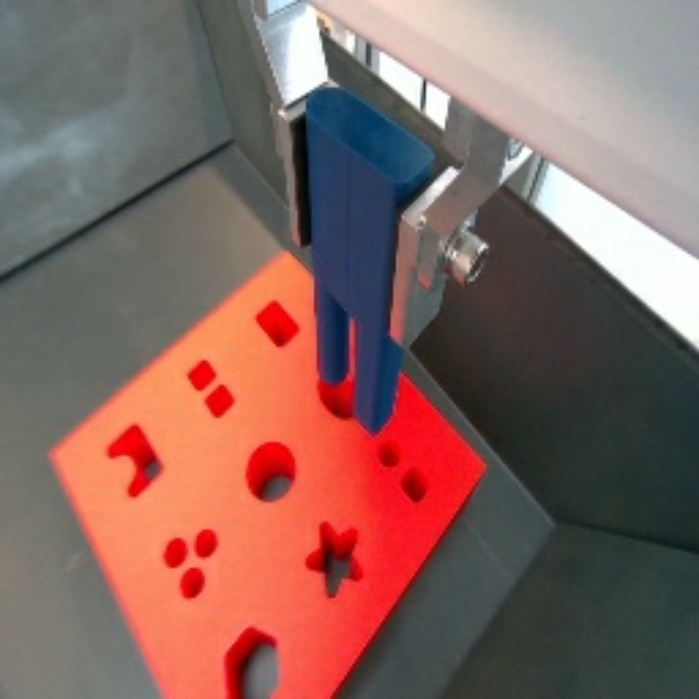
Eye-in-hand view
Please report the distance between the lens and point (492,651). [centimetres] Roughly 29.2cm.
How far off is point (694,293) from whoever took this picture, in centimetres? 28.7cm from the camera.
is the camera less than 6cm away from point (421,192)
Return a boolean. False
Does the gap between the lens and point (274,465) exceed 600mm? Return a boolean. False
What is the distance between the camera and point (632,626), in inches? Somewhere near 10.0in.
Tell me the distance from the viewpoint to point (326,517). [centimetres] It's roughly 29.6cm from the lens.
